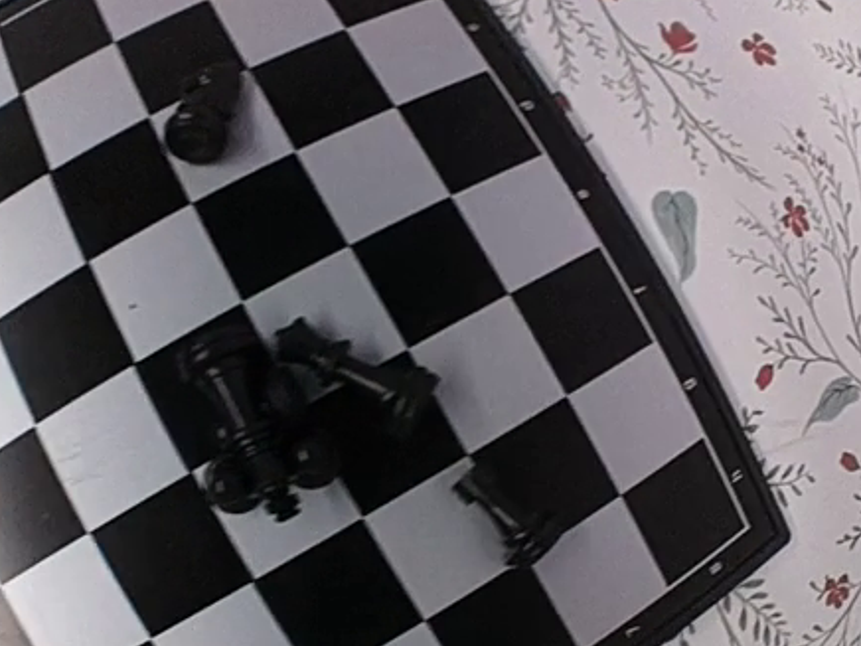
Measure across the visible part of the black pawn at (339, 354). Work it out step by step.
Physical size ~ 3.8 cm
Endpoints: (292, 322), (423, 411)
Apparent size = sqrt((423 - 292)**2 + (411 - 322)**2) = 158 px
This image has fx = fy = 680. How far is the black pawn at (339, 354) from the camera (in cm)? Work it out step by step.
Depth = focal length * physical size / apparent size = 680 * 3.8 / 158 = 16.4 cm
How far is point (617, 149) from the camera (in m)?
0.209
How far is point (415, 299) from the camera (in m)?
0.175
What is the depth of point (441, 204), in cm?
17.8
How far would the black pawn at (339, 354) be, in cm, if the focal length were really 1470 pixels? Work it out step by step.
Depth = focal length * physical size / apparent size = 1470 * 3.8 / 158 = 35.4 cm
